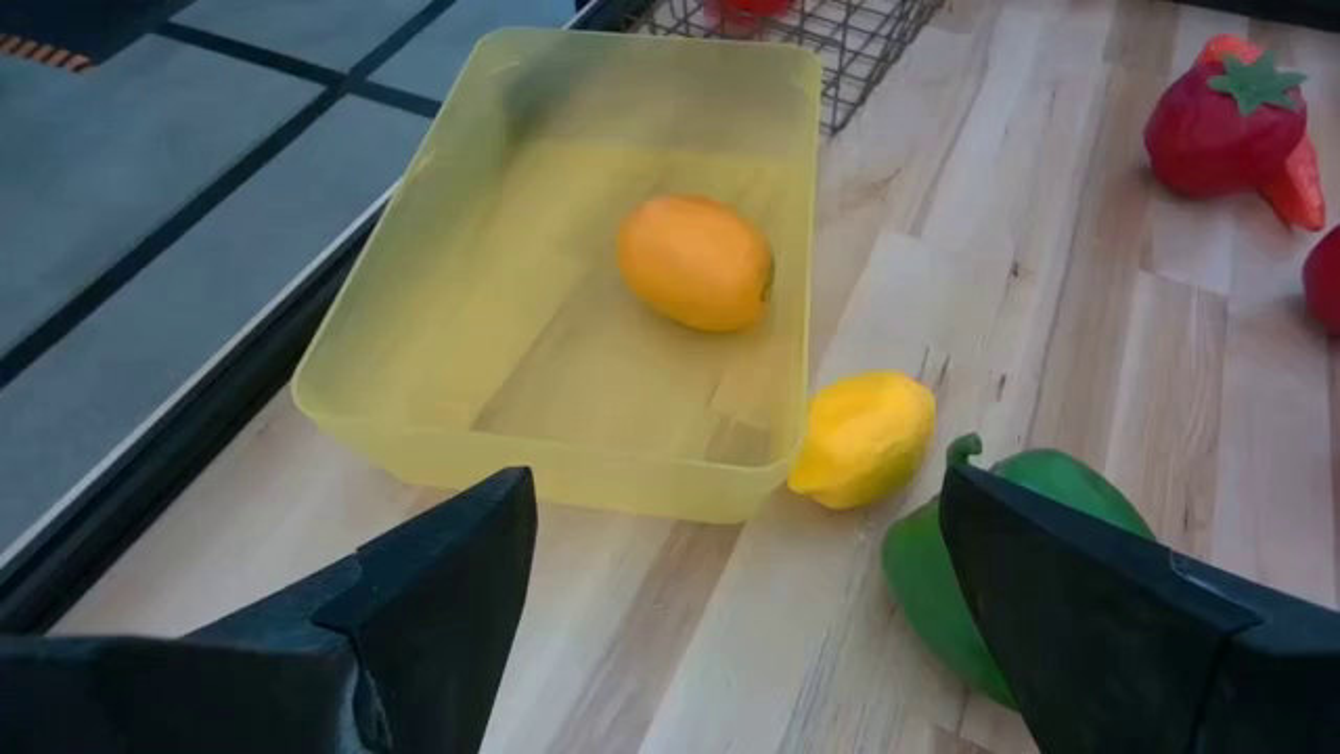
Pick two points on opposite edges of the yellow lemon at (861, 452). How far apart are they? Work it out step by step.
Real span: about 5.7 cm
Edges: (845, 508), (885, 372)
Apparent span = sqrt((885 - 845)^2 + (508 - 372)^2) = 142 px
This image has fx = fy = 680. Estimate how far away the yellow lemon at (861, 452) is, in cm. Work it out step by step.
Distance = focal length * real span / apparent span = 680 * 5.7 / 142 = 27.3 cm
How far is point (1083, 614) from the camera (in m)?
0.07
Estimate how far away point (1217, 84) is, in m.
0.35
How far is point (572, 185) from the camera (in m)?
0.40
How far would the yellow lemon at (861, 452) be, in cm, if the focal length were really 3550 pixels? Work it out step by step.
Distance = focal length * real span / apparent span = 3550 * 5.7 / 142 = 142.5 cm
